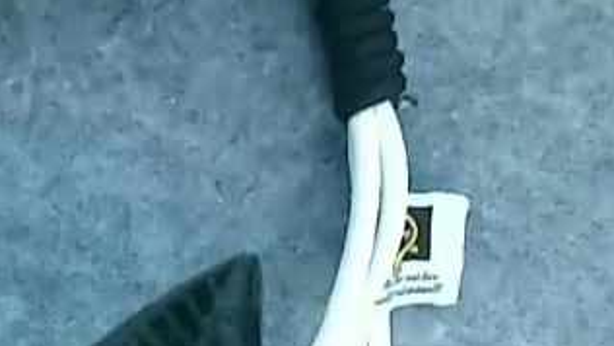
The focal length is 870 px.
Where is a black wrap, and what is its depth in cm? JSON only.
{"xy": [362, 41], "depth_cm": 19.3}
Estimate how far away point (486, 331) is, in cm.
20.7
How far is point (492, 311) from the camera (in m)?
0.207
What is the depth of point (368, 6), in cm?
19.3
